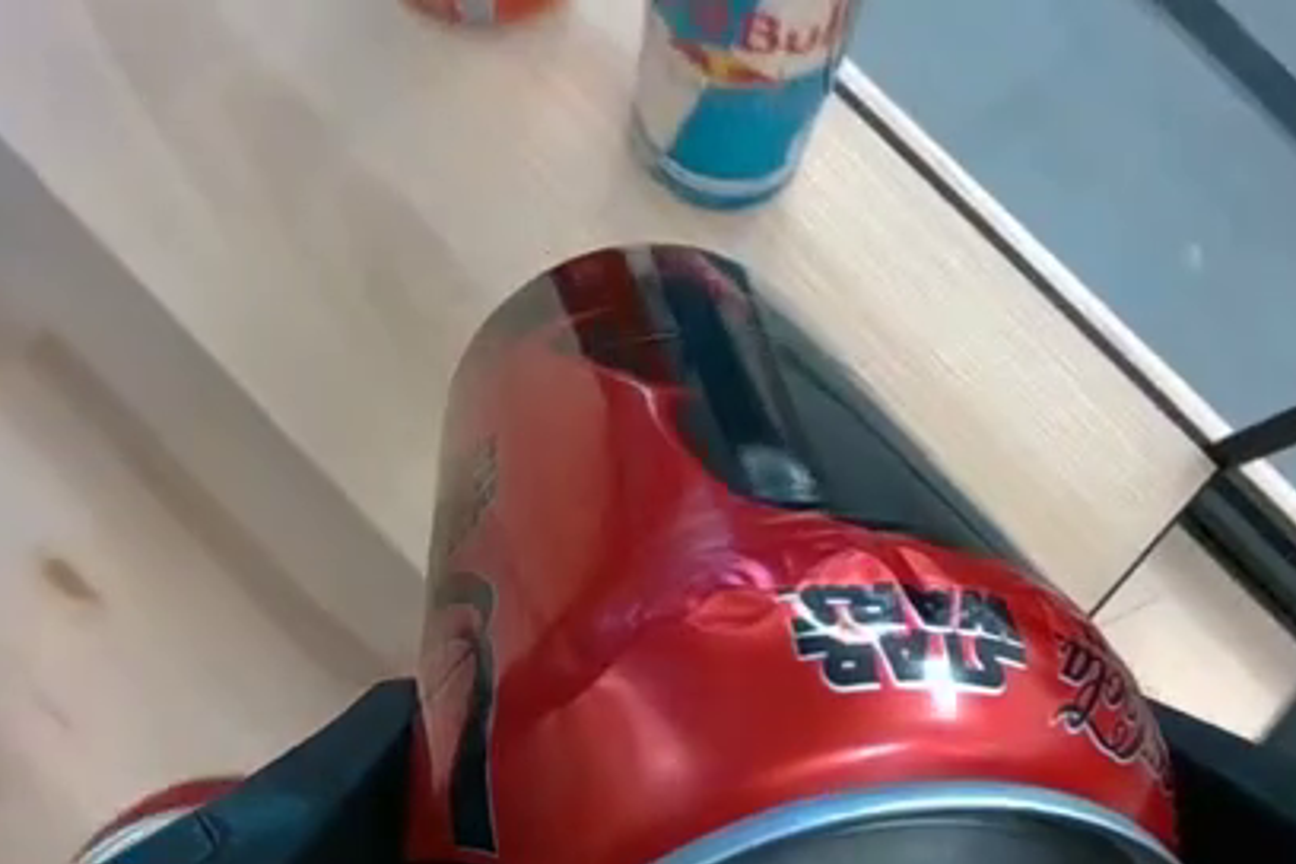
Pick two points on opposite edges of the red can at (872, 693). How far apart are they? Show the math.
Real span ≈ 5.5 cm
Edges: (422, 697), (1134, 691)
Span in pixels = √((1134 − 422)² + (697 − 691)²) = 712 px
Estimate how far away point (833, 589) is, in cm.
7.0
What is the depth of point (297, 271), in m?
0.293
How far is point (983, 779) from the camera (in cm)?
6.4
